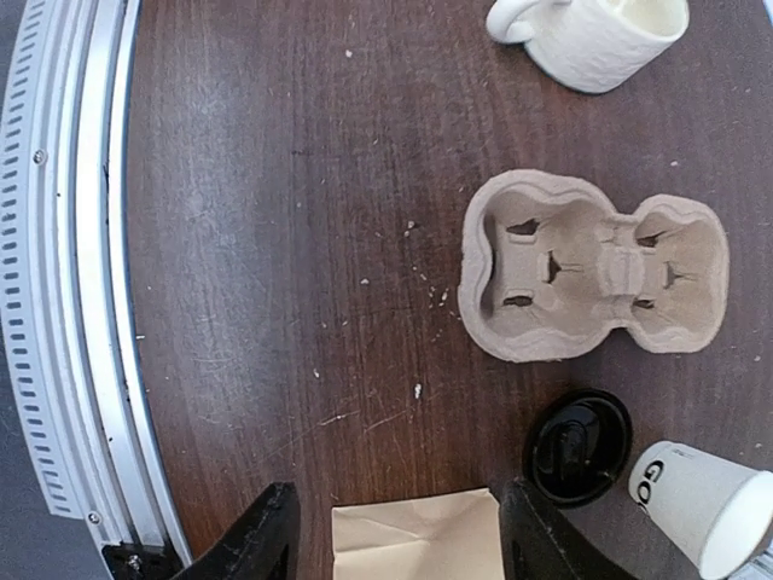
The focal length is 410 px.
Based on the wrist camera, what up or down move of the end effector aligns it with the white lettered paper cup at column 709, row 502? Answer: Down: 0.121m.
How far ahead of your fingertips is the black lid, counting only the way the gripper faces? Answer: ~0.136m.
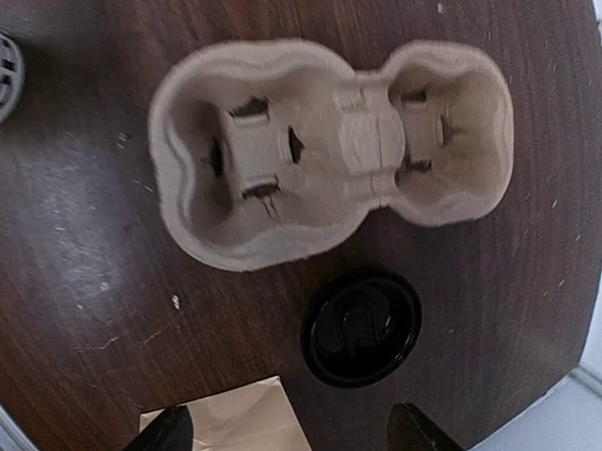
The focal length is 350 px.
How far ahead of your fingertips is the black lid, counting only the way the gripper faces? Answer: ~0.135m.
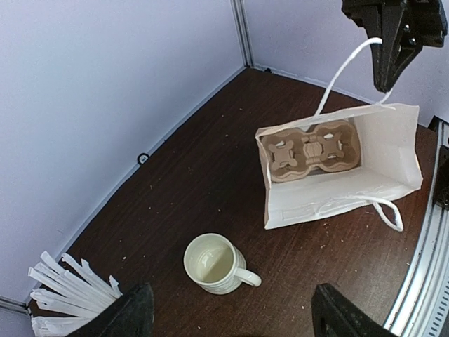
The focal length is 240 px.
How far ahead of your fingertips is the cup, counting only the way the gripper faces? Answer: ~0.262m.
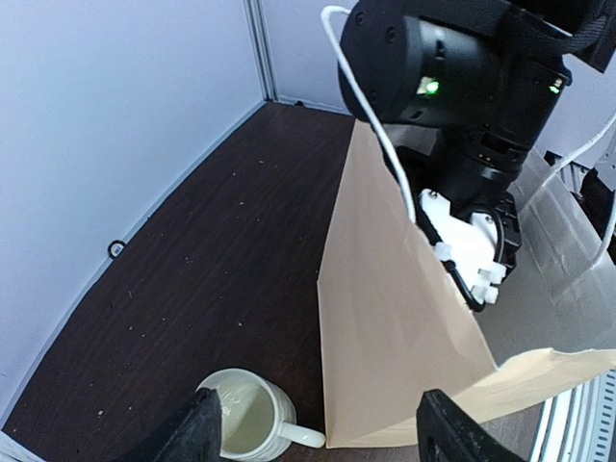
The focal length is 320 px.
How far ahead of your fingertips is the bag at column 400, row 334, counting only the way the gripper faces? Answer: ~0.060m.
